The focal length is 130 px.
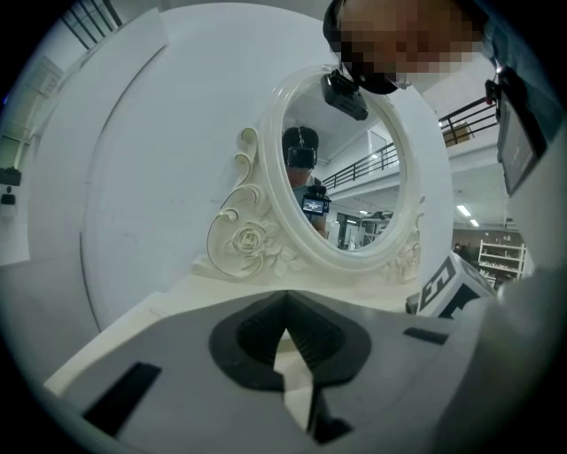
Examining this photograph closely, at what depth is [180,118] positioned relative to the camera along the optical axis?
261 mm

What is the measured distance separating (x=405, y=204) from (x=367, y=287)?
296 mm

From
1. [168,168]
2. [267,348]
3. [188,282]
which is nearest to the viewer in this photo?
[267,348]

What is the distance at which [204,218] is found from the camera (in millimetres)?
286

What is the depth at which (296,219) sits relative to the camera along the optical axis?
259 mm

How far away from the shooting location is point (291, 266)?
27.4cm

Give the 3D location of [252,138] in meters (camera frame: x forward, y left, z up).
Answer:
(0.240, 0.063, 0.178)

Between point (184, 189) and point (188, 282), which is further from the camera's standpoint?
point (184, 189)

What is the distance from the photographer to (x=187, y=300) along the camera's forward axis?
0.524ft

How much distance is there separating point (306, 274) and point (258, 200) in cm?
18.6

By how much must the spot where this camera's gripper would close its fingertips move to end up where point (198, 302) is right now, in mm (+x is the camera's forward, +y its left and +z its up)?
(50, 132, -60)

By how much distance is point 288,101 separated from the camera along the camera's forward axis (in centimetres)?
25.8

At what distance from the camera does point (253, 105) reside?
28.8 centimetres

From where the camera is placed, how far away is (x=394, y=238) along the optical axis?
1.028ft

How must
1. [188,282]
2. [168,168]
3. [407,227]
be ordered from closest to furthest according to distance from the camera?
[188,282], [168,168], [407,227]

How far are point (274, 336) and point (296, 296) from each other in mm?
35

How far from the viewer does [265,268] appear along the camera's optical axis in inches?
10.35

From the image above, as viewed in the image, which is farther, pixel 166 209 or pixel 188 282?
pixel 166 209

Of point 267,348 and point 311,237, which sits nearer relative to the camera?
point 267,348

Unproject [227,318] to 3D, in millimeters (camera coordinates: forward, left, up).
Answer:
(62, 31, -52)

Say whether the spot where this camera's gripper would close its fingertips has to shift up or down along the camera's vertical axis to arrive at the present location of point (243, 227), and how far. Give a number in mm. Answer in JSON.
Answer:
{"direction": "up", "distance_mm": 50}

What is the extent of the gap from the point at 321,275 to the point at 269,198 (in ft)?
0.667

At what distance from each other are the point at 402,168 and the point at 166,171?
74.3 cm

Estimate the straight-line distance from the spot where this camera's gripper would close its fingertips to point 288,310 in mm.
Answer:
20

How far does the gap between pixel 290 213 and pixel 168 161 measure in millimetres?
345

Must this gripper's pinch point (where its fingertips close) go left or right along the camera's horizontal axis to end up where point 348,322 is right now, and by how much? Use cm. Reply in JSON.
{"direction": "right", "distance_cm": 2.6}

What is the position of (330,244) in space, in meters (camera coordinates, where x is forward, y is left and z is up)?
(0.284, -0.104, -0.041)
